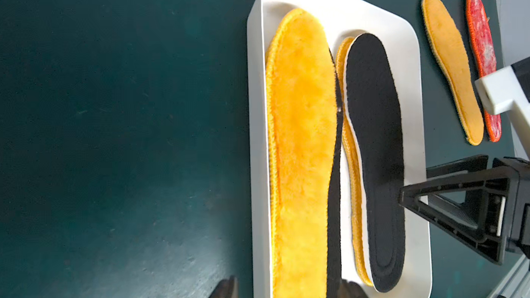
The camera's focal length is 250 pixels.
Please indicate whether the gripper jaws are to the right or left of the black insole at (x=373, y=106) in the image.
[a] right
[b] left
b
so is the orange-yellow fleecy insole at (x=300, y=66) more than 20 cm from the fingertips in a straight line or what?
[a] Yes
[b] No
b
